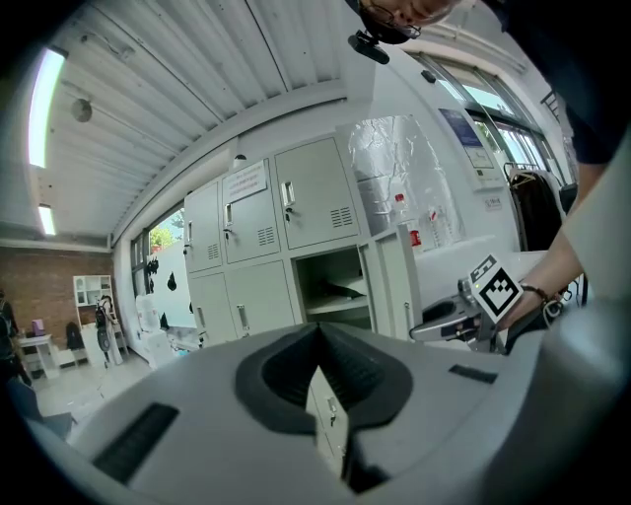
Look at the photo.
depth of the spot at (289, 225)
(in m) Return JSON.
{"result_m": 0.531}
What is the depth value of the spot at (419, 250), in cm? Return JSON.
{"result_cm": 44.3}
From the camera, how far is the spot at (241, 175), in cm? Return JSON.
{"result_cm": 58.8}
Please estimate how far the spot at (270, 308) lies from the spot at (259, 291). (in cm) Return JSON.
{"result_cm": 7.6}
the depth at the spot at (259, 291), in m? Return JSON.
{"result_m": 0.538}
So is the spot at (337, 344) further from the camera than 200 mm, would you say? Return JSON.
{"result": false}
